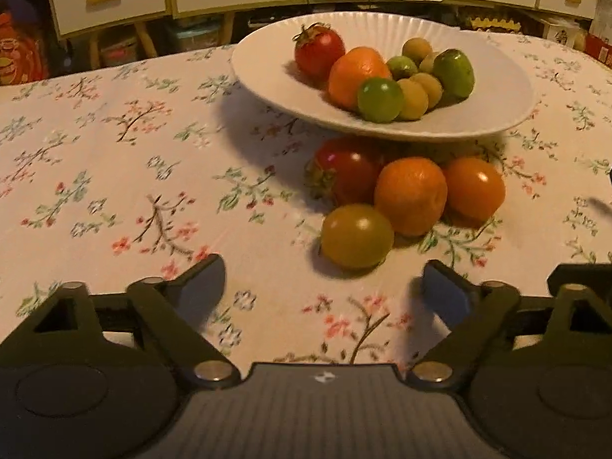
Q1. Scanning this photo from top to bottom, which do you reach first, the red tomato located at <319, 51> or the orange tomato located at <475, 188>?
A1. The red tomato.

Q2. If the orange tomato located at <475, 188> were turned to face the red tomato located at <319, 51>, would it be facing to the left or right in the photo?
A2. Left.

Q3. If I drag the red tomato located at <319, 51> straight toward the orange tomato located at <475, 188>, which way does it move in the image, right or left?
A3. Right.

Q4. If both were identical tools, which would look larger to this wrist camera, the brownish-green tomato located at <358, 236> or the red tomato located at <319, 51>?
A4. The brownish-green tomato.

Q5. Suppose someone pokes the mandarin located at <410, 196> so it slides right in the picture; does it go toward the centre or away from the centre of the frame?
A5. Away from the centre.

